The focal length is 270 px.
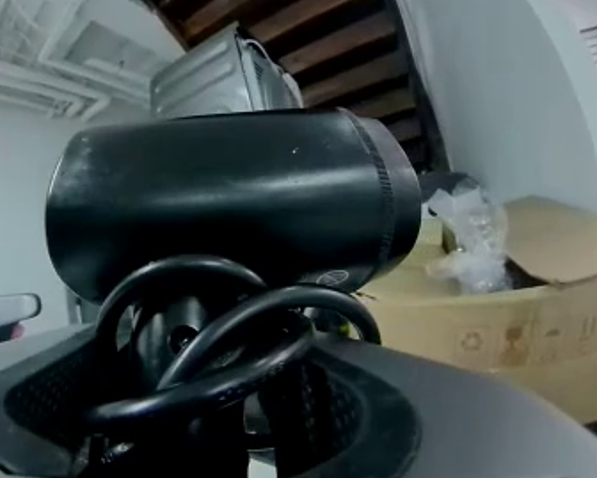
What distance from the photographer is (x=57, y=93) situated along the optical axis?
4.192ft

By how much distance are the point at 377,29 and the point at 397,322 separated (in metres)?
1.655

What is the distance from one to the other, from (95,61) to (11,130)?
93.5cm

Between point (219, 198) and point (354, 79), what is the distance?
1.952 metres

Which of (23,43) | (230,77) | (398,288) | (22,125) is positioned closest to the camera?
(398,288)

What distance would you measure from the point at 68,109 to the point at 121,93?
0.507 m

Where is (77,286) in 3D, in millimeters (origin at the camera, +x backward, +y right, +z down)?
(-81, -82, 23)

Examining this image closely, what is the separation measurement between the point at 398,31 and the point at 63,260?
6.201ft

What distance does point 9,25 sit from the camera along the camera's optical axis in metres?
0.722

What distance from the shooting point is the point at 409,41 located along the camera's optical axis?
4.681 feet

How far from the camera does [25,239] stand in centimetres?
130.2

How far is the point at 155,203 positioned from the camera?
8.0 cm

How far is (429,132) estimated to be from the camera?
209.2 centimetres

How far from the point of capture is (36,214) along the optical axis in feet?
4.539

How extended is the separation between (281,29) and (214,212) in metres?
1.734

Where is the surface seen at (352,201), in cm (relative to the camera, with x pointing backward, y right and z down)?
(-10.4, 2.0, -1.3)

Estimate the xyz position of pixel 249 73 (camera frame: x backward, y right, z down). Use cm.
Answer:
(-79.9, -13.2, -55.2)

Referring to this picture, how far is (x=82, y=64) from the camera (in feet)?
3.951

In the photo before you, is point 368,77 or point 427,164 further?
point 427,164

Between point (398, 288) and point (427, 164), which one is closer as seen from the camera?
point (398, 288)

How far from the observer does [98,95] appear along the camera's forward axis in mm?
1507

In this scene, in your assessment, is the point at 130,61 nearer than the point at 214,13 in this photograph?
No

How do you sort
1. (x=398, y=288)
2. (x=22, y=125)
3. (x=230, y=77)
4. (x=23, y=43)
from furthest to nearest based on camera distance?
(x=22, y=125)
(x=23, y=43)
(x=230, y=77)
(x=398, y=288)
